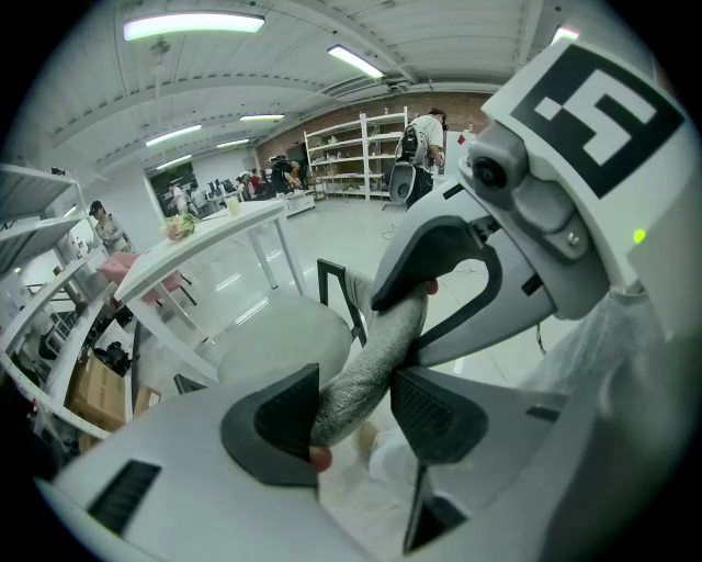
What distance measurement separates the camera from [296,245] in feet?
7.007

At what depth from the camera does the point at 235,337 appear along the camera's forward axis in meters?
1.032

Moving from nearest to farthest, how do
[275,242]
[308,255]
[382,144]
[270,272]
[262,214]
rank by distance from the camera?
1. [262,214]
2. [270,272]
3. [308,255]
4. [275,242]
5. [382,144]

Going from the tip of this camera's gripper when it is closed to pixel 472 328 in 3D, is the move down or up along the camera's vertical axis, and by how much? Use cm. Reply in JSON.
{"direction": "up", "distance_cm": 2.8}

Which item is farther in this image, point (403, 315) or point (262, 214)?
point (262, 214)

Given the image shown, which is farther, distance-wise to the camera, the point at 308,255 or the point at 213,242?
the point at 308,255

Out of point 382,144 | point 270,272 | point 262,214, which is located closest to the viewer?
point 262,214

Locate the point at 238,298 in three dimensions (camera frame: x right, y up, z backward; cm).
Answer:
(-105.6, -16.0, -138.0)

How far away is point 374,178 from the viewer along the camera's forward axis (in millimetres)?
3573

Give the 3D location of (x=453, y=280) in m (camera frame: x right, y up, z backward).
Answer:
(0.906, 0.005, -1.325)

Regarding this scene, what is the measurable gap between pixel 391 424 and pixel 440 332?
33.76 inches

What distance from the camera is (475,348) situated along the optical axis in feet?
0.233

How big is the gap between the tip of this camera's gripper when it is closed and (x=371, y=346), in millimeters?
14

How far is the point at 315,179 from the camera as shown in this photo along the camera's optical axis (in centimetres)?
427.0

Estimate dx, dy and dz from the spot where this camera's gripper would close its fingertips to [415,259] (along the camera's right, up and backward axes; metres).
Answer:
(0.039, 0.069, -0.005)

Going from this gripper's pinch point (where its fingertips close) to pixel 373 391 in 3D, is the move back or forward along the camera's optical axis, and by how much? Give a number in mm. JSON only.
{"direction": "back", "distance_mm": 26}

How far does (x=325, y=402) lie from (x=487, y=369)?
3.703 feet

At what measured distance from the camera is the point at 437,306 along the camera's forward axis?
1.134 metres

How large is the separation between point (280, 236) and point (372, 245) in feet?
4.226

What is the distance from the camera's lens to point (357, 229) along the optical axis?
2.338 metres

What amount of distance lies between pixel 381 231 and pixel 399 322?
2281mm

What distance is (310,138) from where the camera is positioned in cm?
380.3

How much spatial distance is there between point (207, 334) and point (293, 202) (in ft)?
9.625

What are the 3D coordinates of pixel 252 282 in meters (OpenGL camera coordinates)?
(-1.008, -0.017, -1.557)

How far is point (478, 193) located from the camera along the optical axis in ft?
0.231

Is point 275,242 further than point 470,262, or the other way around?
point 275,242

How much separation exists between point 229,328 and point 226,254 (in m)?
1.695
